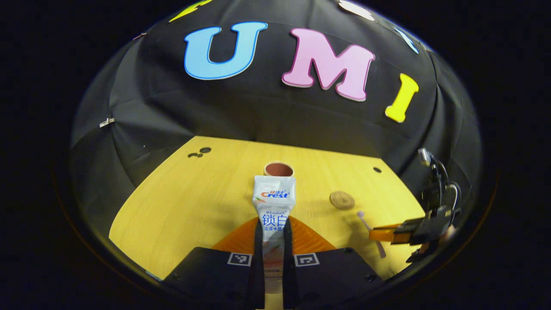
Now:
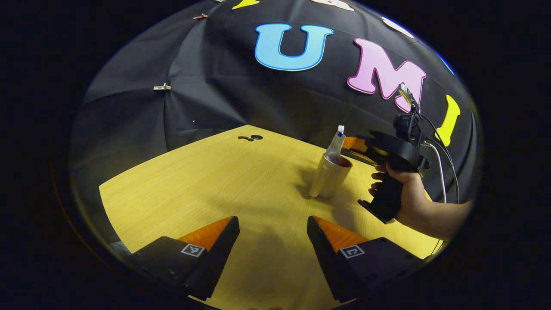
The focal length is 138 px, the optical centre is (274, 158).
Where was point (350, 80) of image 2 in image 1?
[285, 76]
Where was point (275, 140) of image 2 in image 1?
[222, 149]
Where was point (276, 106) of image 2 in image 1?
[215, 115]
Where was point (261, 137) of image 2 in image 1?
[210, 149]
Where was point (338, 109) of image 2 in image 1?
[277, 107]
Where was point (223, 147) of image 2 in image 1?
[177, 171]
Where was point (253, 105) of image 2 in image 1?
[194, 117]
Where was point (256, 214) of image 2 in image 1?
[222, 231]
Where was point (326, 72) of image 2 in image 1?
[260, 72]
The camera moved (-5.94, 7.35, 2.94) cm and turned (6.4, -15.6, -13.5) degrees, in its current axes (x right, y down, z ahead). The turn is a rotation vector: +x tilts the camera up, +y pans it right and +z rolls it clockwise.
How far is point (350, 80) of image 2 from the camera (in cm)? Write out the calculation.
In image 1: (285, 76)
Lens distortion: too large to triangulate
Estimated depth ~ 36.9 cm
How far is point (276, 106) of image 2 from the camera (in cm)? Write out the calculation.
In image 1: (215, 115)
Lens distortion: too large to triangulate
Estimated depth ~ 57.3 cm
